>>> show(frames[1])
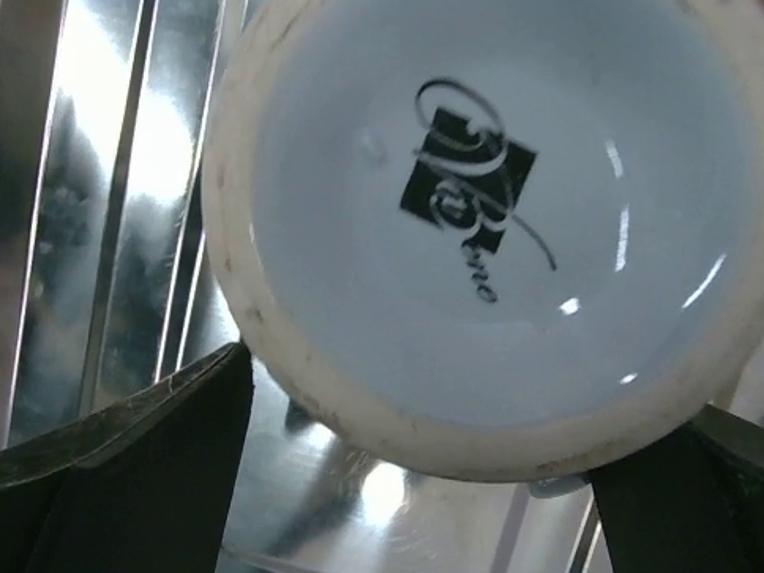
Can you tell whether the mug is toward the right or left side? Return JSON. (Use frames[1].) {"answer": "right"}
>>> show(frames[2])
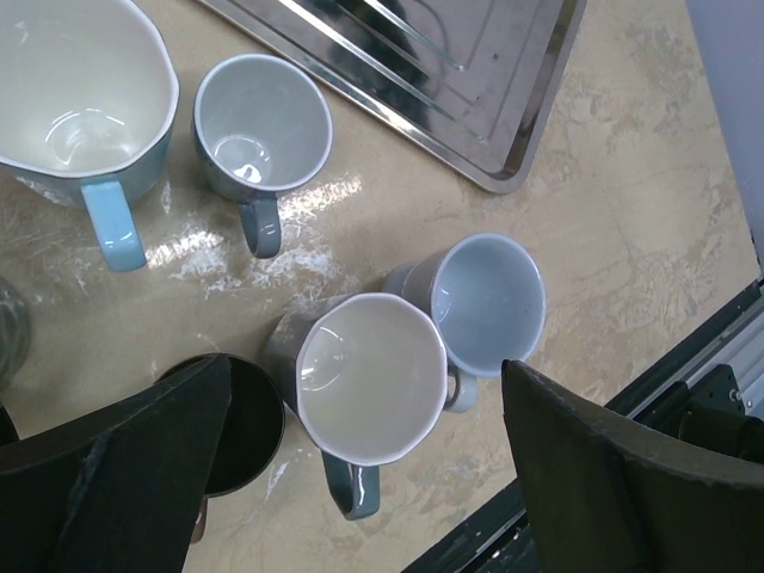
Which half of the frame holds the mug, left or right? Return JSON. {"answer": "left"}
